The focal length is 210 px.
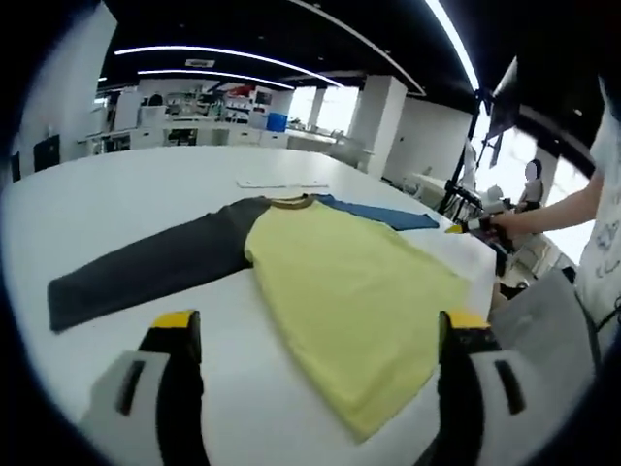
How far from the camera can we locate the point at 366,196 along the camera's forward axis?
66.7cm

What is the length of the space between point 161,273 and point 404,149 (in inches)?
214.65

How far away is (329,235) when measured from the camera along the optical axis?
14.72 inches

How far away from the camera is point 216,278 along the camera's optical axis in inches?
8.77

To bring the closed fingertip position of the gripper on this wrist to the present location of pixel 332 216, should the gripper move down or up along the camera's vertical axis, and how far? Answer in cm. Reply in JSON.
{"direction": "up", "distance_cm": 7.6}

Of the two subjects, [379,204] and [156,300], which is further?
[379,204]

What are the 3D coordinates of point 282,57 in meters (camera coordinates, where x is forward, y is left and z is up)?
(3.819, 0.908, 4.337)

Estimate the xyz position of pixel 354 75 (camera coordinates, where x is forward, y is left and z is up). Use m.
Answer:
(3.990, -0.900, 3.787)

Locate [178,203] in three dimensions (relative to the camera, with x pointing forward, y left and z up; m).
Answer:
(0.344, 0.286, 0.050)

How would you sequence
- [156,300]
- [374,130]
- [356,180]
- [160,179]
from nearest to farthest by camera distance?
[156,300] → [160,179] → [356,180] → [374,130]

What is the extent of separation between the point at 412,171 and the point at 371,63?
2.798m

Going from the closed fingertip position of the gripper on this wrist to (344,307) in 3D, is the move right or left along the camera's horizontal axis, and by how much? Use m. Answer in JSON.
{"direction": "right", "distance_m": 0.035}

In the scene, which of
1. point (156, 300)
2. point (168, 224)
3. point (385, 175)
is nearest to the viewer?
point (156, 300)

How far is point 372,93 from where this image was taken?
12.421 ft

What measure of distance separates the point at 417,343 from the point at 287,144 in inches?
113.06

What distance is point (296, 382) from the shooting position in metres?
0.141

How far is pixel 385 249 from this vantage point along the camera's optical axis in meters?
0.384

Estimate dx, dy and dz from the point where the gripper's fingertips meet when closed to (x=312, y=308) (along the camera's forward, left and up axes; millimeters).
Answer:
(98, 4, -42)

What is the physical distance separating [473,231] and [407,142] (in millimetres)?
5002

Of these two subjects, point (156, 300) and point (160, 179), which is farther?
point (160, 179)

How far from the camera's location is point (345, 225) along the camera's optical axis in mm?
424

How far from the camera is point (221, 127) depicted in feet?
6.638

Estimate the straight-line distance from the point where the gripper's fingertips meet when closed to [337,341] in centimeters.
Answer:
9.6

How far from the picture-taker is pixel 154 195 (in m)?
0.344

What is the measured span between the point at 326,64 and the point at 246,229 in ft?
18.073

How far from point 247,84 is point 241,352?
286.64 inches

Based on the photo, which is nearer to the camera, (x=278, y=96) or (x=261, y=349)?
(x=261, y=349)
